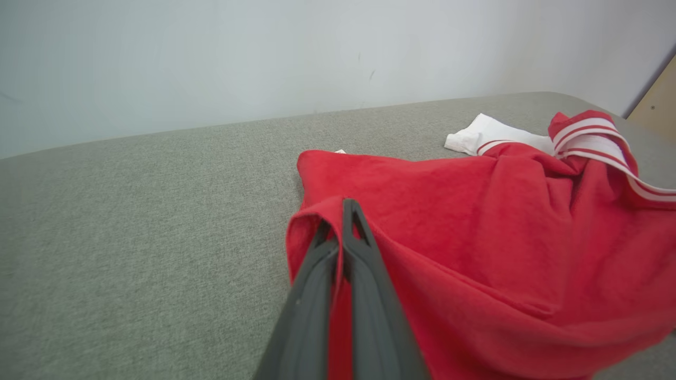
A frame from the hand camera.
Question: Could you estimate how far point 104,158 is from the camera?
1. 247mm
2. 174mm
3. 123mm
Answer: 1

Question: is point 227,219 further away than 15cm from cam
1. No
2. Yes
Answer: 2

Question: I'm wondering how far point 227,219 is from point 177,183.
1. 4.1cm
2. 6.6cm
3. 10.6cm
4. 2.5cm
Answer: 2

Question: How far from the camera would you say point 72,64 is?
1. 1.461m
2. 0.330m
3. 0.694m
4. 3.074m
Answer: 2

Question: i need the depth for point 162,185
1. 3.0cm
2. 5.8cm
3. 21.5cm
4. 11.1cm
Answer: 3

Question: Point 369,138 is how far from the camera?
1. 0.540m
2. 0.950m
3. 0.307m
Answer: 3

